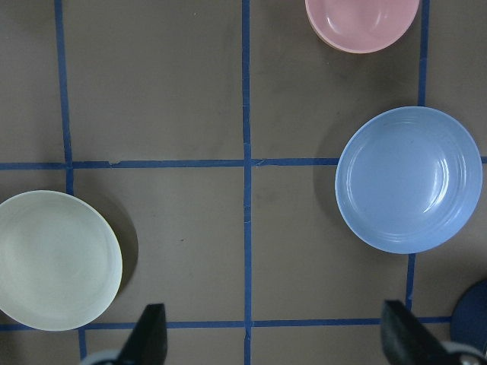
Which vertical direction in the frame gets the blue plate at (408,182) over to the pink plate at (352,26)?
up
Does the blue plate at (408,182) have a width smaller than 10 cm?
no
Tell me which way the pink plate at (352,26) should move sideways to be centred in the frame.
left
